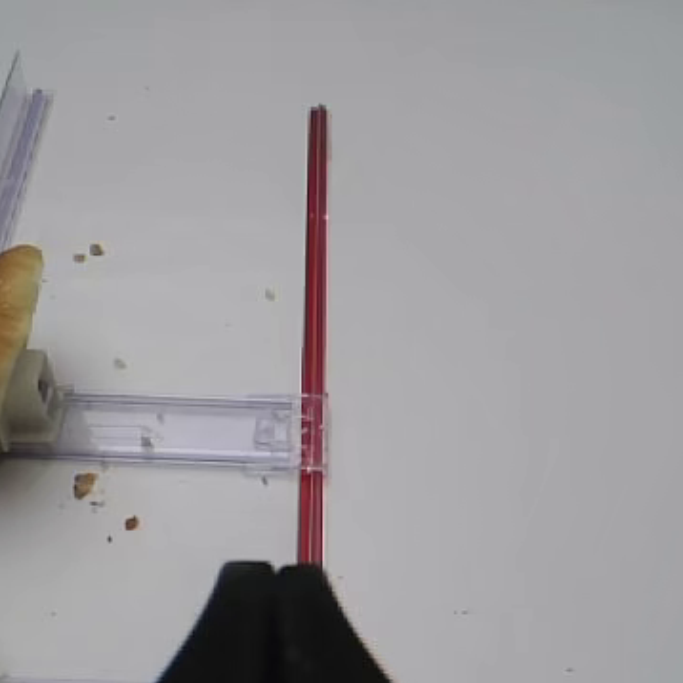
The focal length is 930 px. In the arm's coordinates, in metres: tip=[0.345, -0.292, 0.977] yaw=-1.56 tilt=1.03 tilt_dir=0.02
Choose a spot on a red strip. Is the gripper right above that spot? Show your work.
Red strip: pixel (313, 294)
Spot straight below the gripper: below the image
Offset right in the image ≈ 0.018 m
Offset up in the image ≈ 0.254 m
Image right, in the arm's axes = (cos(yaw), sin(yaw)) = (cos(-1.56), sin(-1.56)) = (0.011, -1.000)
Image up, in the arm's axes = (-sin(yaw), cos(yaw)) = (1.000, 0.011)
Move = offset right × image right + offset up × image up = 0.018 × (0.011, -1.000) + 0.254 × (1.000, 0.011) = (0.254, -0.015) m
New position = tip + move = (0.345, -0.292) + (0.254, -0.015) = (0.599, -0.307) m
Length of the move = √(0.254² + (-0.015)²) = 0.254 m
Lined up (within 0.02 m)? 0.254 ≥ 0.02, so no
